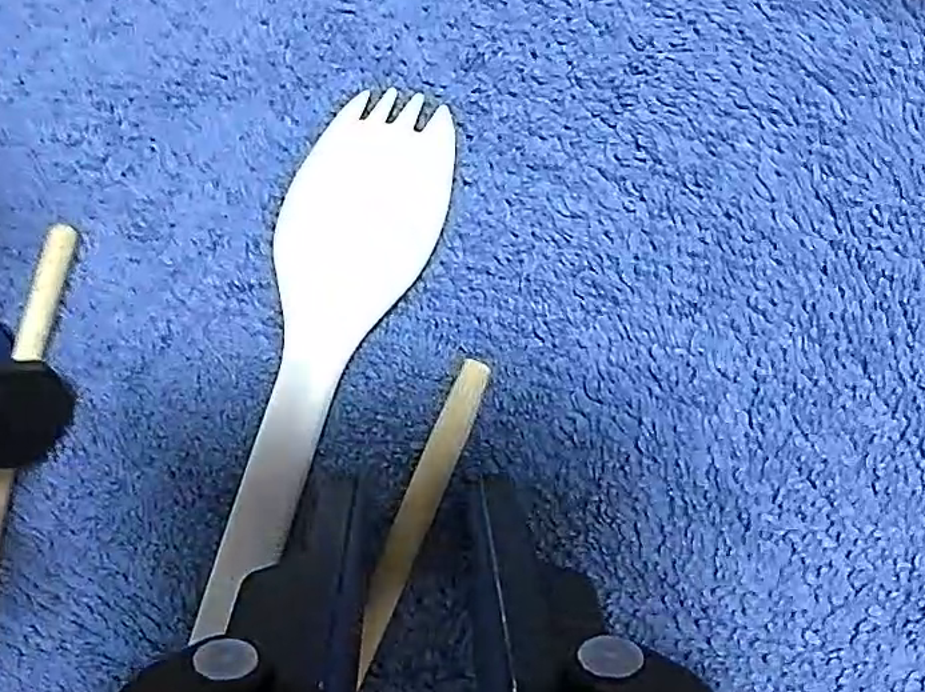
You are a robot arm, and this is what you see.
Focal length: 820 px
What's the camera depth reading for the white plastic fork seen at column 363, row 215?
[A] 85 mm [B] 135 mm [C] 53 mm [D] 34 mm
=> B
